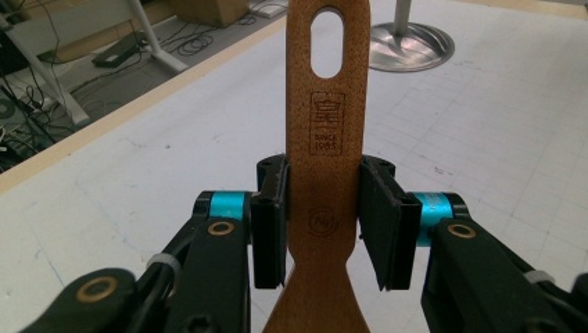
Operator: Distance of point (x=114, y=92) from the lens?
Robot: Roughly 170.3cm from the viewpoint.
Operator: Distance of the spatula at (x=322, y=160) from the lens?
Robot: Roughly 8.7cm from the viewpoint.
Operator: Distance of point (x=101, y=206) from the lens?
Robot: Roughly 29.1cm from the viewpoint.
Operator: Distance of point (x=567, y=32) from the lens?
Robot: Roughly 40.5cm from the viewpoint.
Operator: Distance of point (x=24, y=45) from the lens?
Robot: Roughly 141.2cm from the viewpoint.
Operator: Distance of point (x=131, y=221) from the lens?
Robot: Roughly 27.4cm from the viewpoint.
